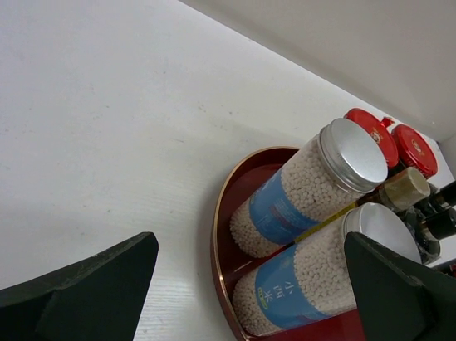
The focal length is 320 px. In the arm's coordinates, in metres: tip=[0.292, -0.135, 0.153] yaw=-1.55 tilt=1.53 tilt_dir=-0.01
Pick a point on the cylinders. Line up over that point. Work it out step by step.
Cylinders: pixel (324, 178)
Where the gripper would land: (149, 319)
Gap right in the picture ≈ 0.067 m
Gap up in the picture ≈ 0.076 m
Picture right, in the arm's axes = (cos(yaw), sin(yaw)) = (cos(-1.55), sin(-1.55)) = (0.021, -1.000)
Picture up, in the arm's axes = (-sin(yaw), cos(yaw)) = (1.000, 0.021)
Move = gap right × picture right + gap up × picture up = 0.067 × (0.021, -1.000) + 0.076 × (1.000, 0.021) = (0.077, -0.065) m
Target = tip + move = (0.292, -0.135) + (0.077, -0.065) = (0.369, -0.200) m
Distance to move = √(0.077² + (-0.065)²) = 0.101 m
Lined up before moving (within 0.02 m)? 0.101 ≥ 0.02, so no
